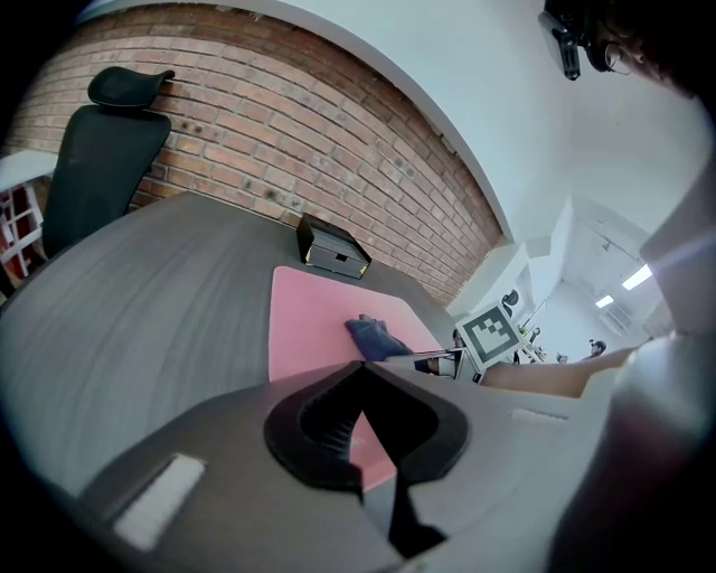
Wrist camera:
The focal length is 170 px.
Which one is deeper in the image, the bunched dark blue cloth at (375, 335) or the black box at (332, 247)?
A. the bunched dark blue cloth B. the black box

B. the black box

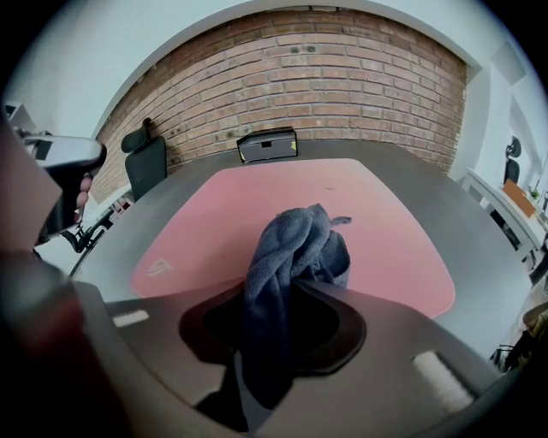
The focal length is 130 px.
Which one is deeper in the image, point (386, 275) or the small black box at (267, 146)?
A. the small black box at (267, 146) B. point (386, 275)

A. the small black box at (267, 146)

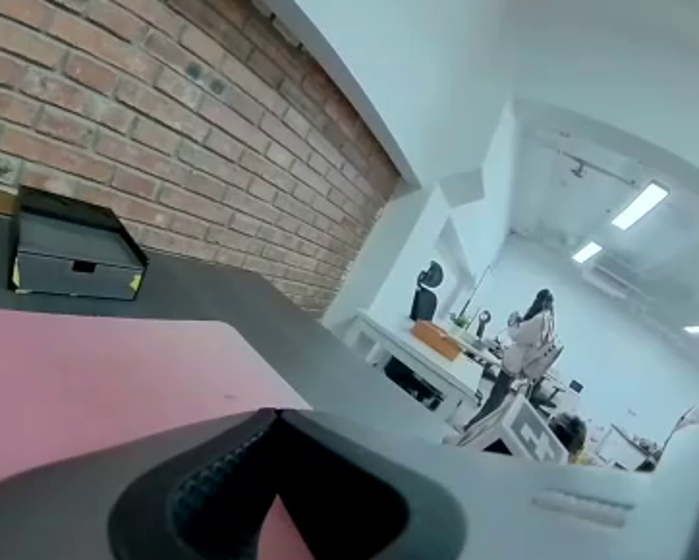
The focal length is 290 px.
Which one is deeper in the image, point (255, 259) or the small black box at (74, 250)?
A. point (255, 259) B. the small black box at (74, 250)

A. point (255, 259)

